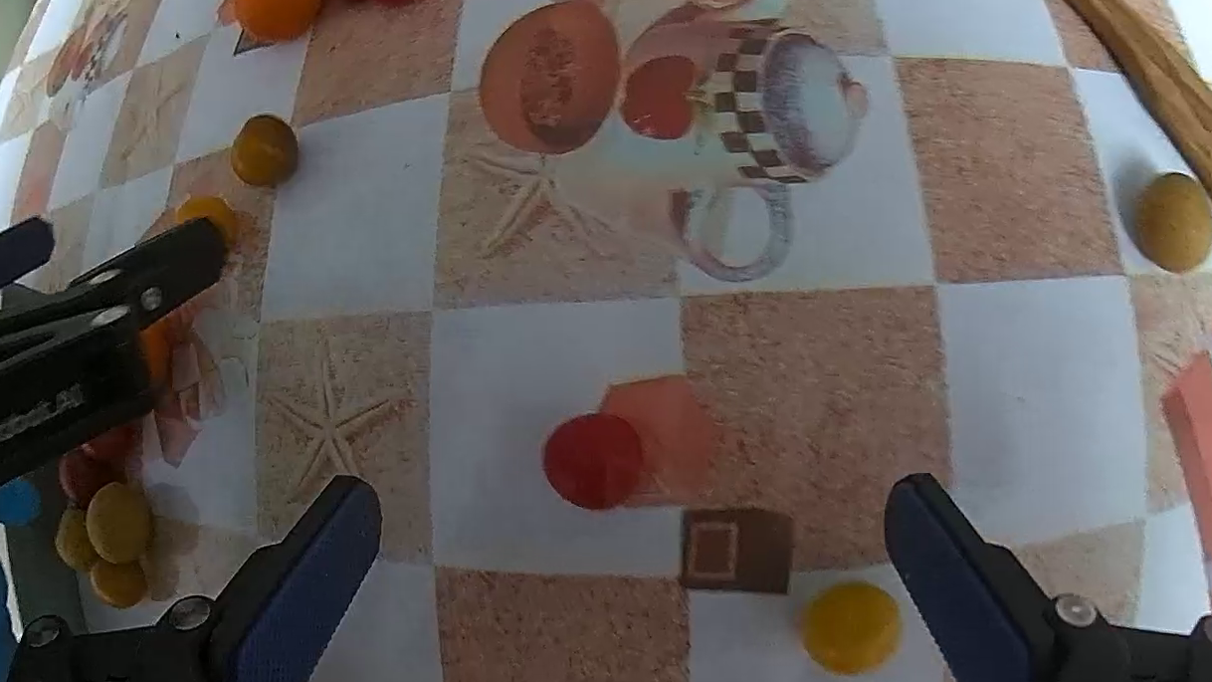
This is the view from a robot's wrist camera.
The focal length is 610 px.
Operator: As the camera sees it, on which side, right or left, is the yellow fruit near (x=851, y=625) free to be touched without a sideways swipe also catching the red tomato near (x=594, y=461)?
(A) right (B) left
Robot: (A) right
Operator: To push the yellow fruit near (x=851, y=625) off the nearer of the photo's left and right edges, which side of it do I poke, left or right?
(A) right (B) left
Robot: (B) left
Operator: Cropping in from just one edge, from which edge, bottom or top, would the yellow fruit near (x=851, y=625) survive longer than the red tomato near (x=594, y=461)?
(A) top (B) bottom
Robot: (A) top
